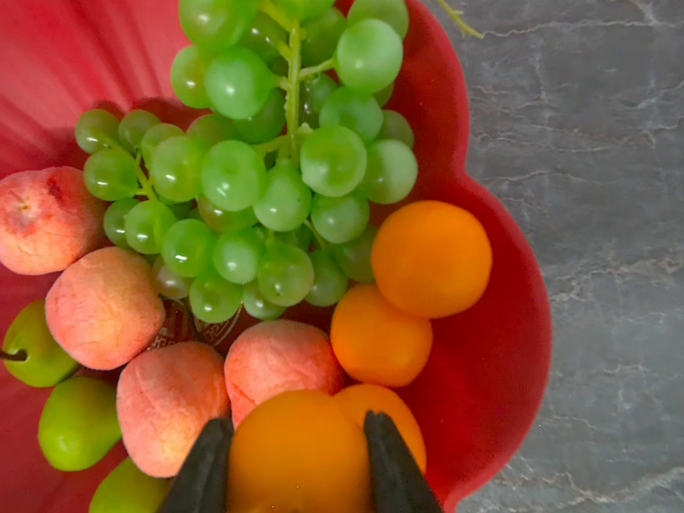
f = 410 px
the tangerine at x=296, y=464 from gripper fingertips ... 1.9 centimetres
